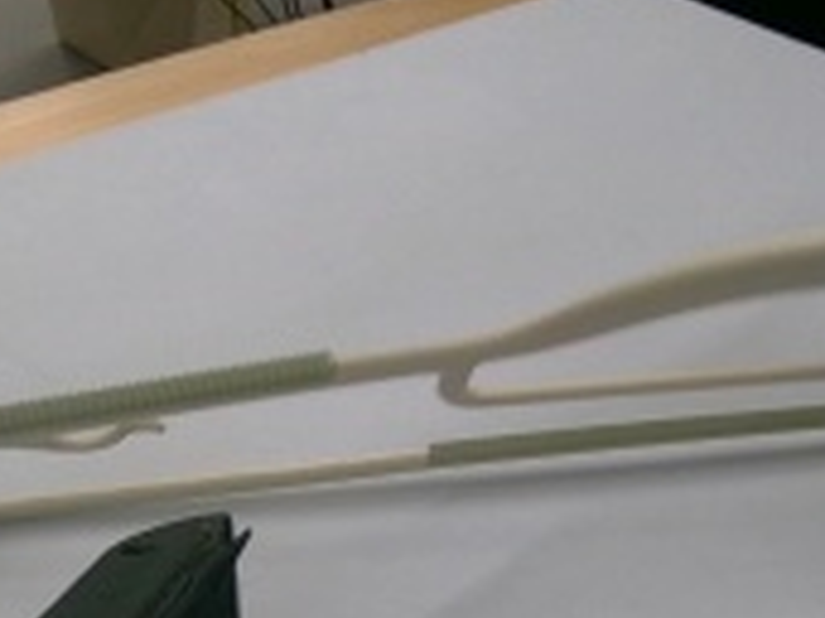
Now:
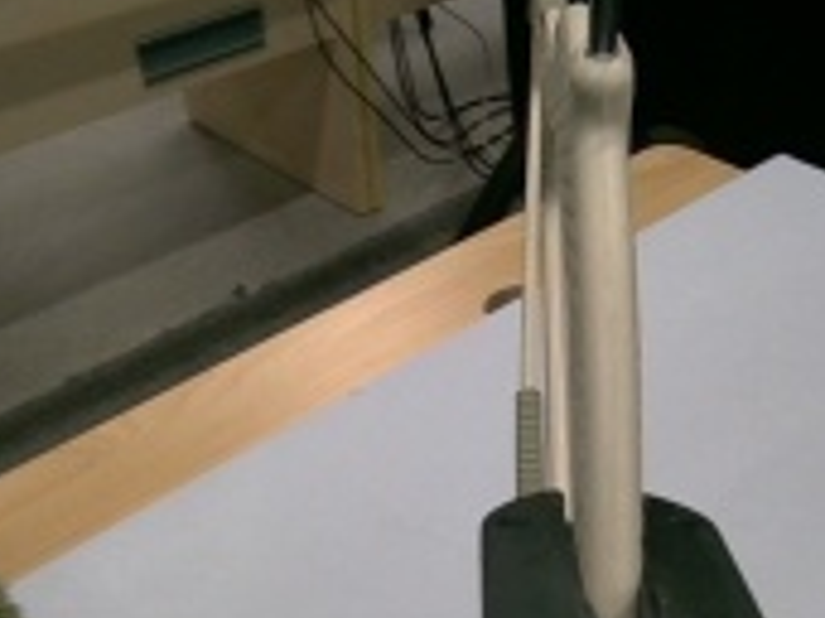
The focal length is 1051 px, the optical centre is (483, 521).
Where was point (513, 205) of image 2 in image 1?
hidden
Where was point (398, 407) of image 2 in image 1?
[16, 196]
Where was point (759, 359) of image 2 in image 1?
[531, 168]
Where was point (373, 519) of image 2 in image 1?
out of view
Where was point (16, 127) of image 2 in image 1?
out of view
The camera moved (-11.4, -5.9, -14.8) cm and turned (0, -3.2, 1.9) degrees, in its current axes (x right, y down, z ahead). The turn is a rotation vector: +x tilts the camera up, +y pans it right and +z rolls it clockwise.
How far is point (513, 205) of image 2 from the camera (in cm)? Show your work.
Match in image 1: hidden, so can't triangulate
Estimated depth ~ 166.6 cm
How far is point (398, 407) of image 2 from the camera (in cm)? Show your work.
Match in image 1: (16, 196)
Lens distortion: small
With the camera's turn undone = (16, 196) rotated by (0, 3.2, -1.9) degrees = (74, 218)
Parallax in x = 74 - 398 = -324 px
Pixels from centre = 74 - 483 = -409 px
Depth = (focal length * move right - pixels from centre * move ahead) / parallax = (1051 * (-11.4) - (-409) * (-14.8)) / (-324) = (-11981.4 - 6053.2) / (-324) = -18034.6 / (-324) = 55.7 cm
